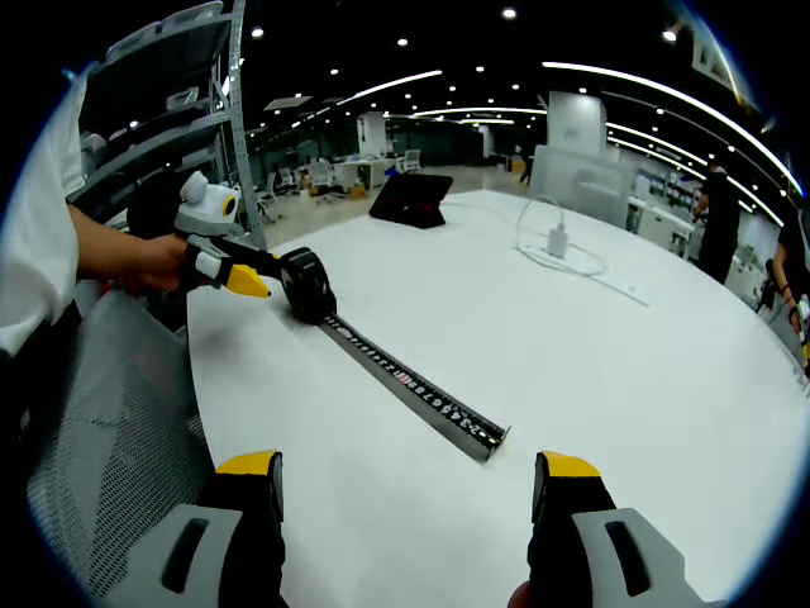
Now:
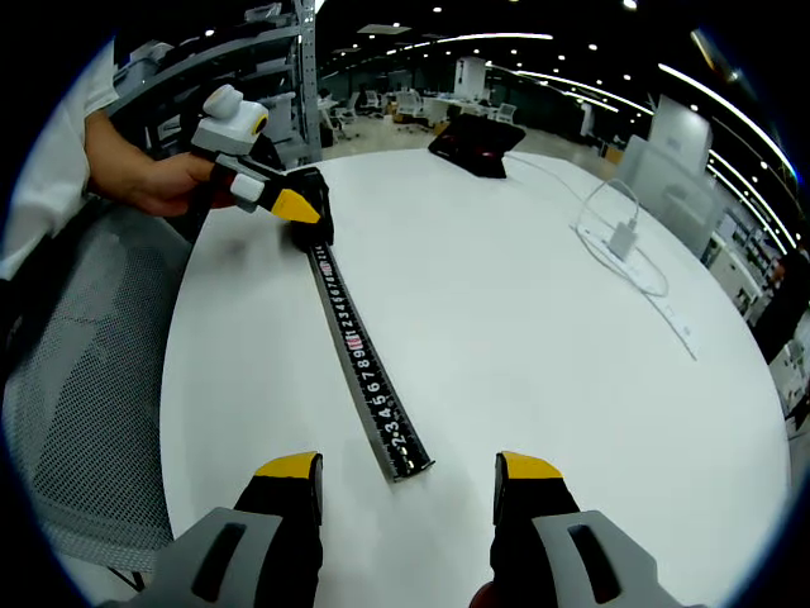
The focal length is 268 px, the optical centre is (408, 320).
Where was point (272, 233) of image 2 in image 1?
[270, 314]
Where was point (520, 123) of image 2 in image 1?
[427, 165]
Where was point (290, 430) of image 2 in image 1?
[380, 464]
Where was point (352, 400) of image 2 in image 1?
[421, 419]
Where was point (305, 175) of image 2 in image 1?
[297, 256]
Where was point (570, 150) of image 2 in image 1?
[478, 176]
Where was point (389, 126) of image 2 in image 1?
[307, 200]
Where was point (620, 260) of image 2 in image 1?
[560, 258]
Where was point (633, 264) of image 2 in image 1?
[571, 258]
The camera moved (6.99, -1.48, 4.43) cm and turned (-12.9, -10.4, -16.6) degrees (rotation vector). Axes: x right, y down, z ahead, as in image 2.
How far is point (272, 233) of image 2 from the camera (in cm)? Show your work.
Match in image 1: (270, 314)
Lens distortion: too large to triangulate
Depth: about 31.7 cm
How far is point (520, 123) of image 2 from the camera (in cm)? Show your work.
Match in image 1: (427, 165)
Lens distortion: too large to triangulate
Depth: about 396.3 cm
